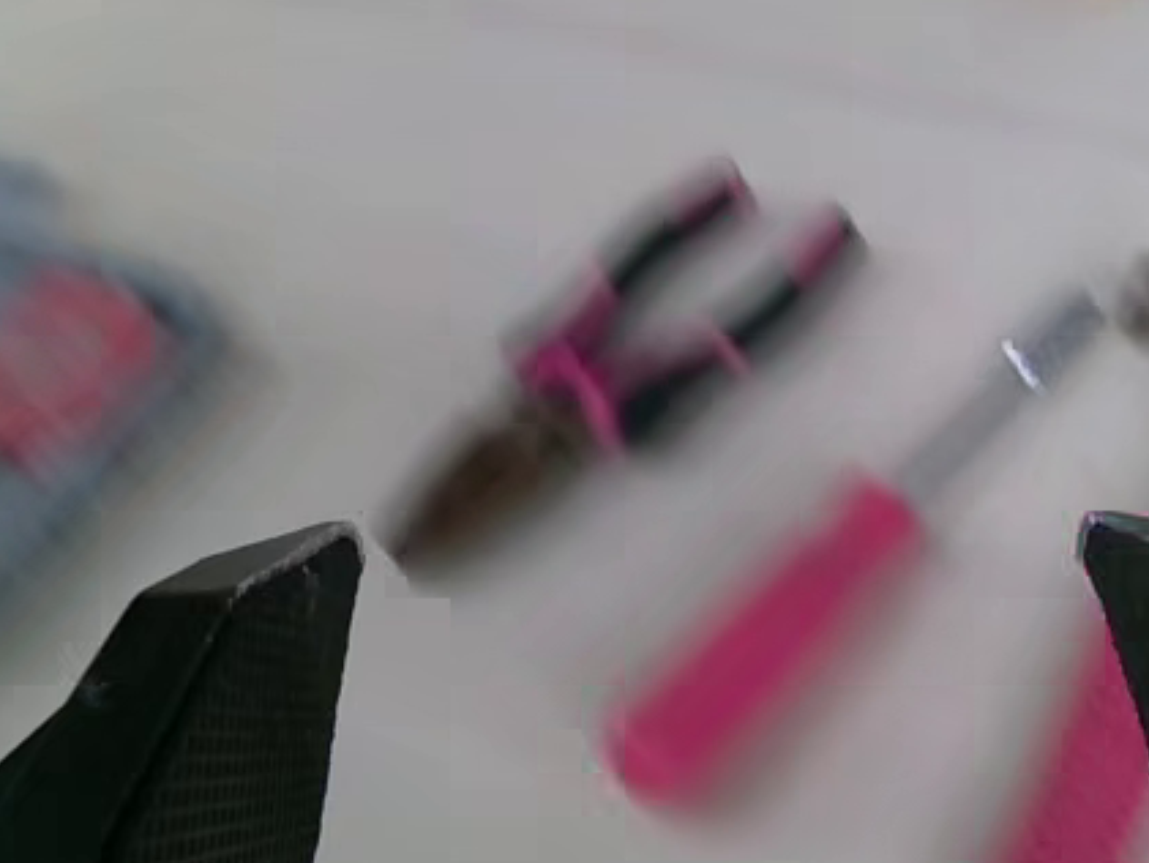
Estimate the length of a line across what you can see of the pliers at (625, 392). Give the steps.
True size ≈ 4.4 cm
Endpoints: (552, 319), (666, 433)
Apparent size = √((666 − 552)² + (433 − 319)²) = 161 px
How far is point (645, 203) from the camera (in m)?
0.331
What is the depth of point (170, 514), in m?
0.276
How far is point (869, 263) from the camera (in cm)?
30.5
